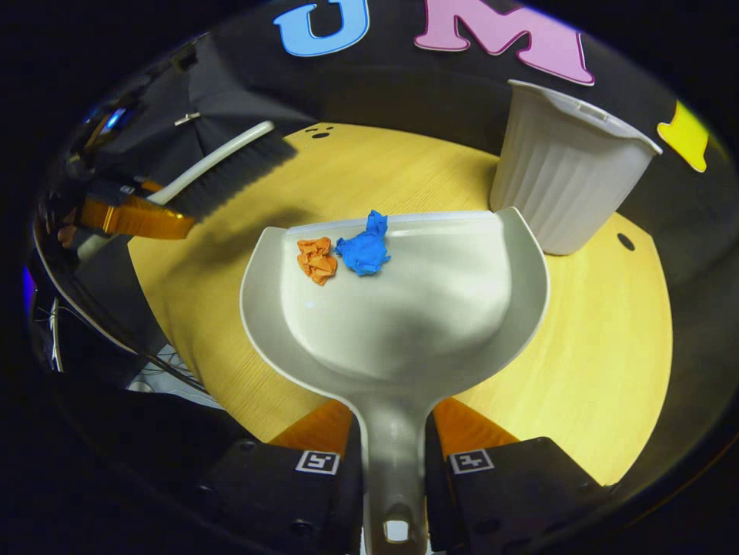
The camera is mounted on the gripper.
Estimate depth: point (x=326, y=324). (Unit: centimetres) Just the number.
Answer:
17.1
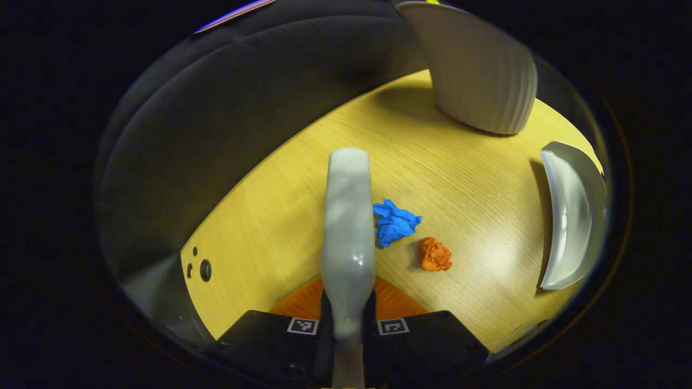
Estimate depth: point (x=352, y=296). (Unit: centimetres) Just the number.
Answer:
9.5
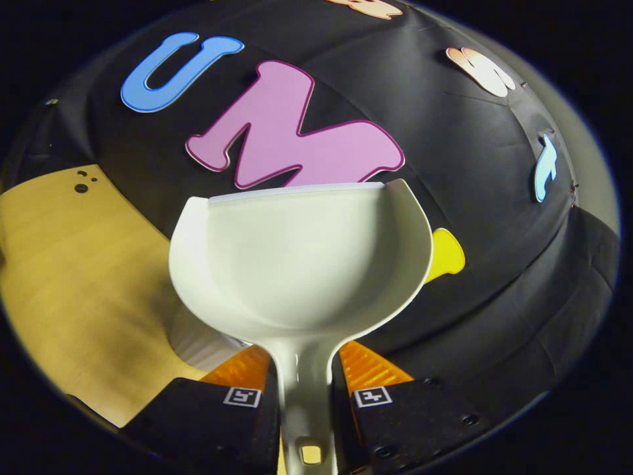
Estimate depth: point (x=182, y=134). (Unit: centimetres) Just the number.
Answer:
36.4
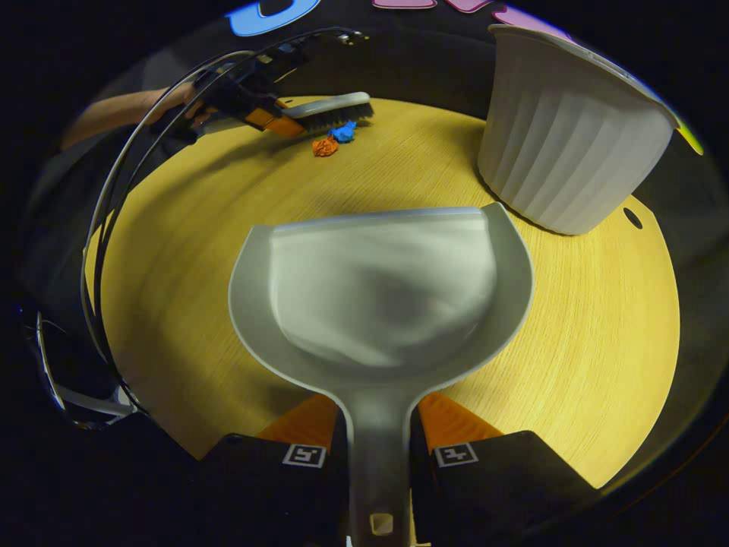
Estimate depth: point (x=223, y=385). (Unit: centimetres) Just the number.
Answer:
15.8
